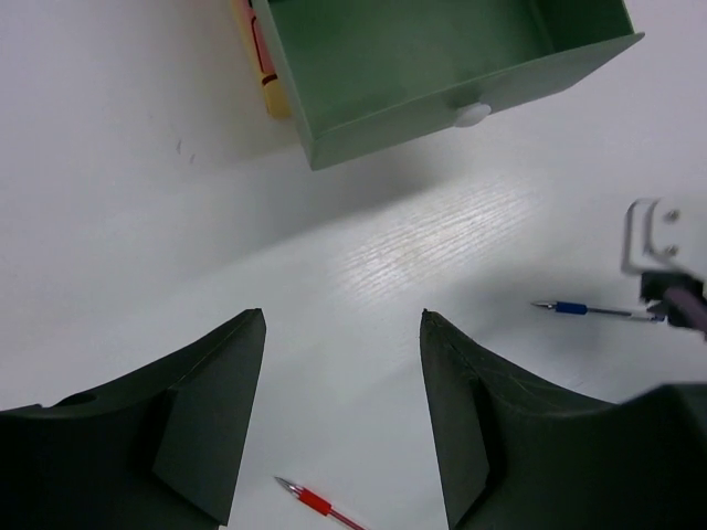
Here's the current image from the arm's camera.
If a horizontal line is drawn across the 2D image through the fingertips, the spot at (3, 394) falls below it.
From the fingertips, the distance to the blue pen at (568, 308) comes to 34.1 cm.
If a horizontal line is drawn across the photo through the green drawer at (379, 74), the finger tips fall below it.
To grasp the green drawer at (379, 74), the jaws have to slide right.
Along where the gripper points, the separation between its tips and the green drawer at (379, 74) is 18.2 cm.
